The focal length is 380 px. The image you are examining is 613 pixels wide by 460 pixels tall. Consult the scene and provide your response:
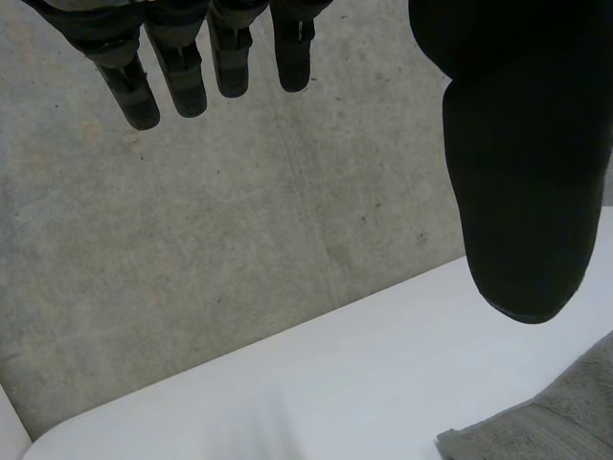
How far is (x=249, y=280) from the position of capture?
694 mm

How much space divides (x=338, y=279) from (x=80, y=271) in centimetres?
45.3

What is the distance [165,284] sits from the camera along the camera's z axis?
25.95 inches

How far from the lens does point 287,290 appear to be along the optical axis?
0.714 m

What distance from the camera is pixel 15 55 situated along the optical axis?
55.3 cm

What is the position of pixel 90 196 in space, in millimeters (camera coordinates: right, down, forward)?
(-353, -59, 608)

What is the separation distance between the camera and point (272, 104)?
654mm

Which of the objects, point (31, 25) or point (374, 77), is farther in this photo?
point (374, 77)

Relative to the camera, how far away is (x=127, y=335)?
65.8cm

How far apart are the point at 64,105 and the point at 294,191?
0.389 meters

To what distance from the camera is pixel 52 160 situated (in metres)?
0.587

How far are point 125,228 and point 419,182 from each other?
547 millimetres

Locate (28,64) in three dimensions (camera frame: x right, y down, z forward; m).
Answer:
(-0.418, -0.252, 0.558)

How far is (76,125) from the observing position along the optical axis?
58.7cm

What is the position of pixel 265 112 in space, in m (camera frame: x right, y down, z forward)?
(-0.072, -0.210, 0.653)

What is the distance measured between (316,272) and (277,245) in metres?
0.094

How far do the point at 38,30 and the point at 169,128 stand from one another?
0.223 metres

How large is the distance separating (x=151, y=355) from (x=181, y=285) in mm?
137

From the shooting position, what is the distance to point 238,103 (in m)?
0.639

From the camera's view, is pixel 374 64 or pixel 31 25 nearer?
pixel 31 25
